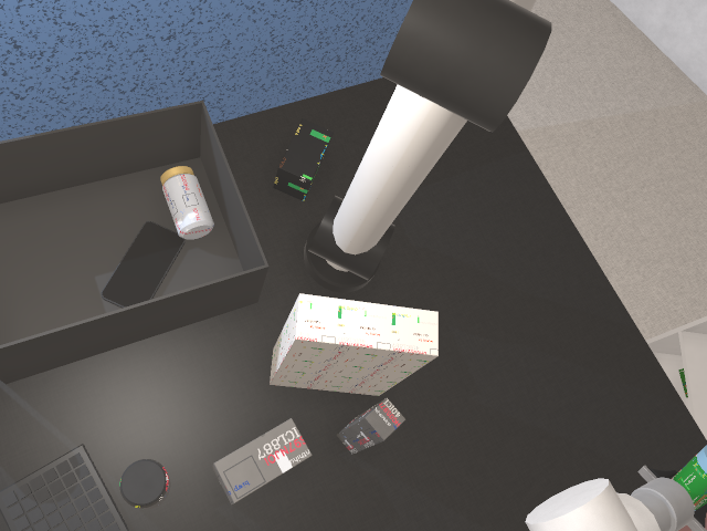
### How far off is the spot at pixel (x=148, y=154) from whoever took this picture?
108.6 cm

### How far off is the phone at pixel (x=143, y=266) from whoever took this picture?
105.4 cm

### How far off is the spot at pixel (x=134, y=279) from whoever took this picture?
104.3 cm

### How far off is the box at pixel (x=371, y=426) from whoever took this picture?
86.6 cm

